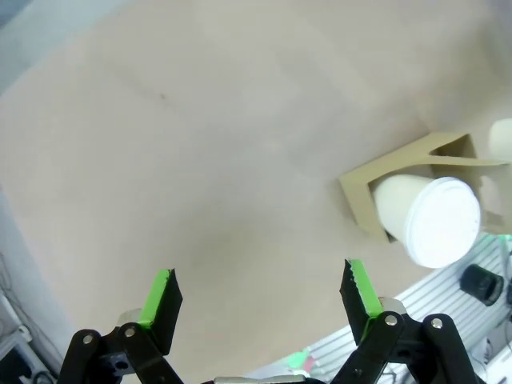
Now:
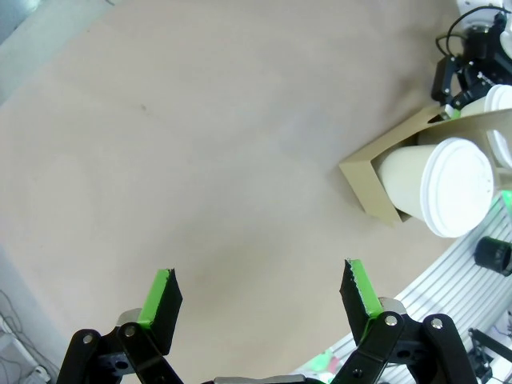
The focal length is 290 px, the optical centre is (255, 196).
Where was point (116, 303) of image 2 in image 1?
[110, 278]
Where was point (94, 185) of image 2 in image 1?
[104, 164]
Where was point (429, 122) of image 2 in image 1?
[429, 153]
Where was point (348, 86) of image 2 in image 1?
[360, 103]
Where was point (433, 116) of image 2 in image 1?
[435, 147]
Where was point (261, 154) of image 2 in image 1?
[267, 157]
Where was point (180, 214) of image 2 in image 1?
[183, 202]
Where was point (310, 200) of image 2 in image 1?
[307, 207]
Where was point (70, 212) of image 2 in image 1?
[78, 186]
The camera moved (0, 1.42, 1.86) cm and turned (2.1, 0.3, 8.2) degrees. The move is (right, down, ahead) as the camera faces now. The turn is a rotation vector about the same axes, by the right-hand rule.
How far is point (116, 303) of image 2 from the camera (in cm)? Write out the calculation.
In image 1: (110, 278)
Lens distortion: too large to triangulate
Estimated depth ≈ 36.0 cm
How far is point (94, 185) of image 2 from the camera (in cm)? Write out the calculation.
In image 1: (104, 164)
Lens distortion: too large to triangulate
Estimated depth ≈ 34.5 cm
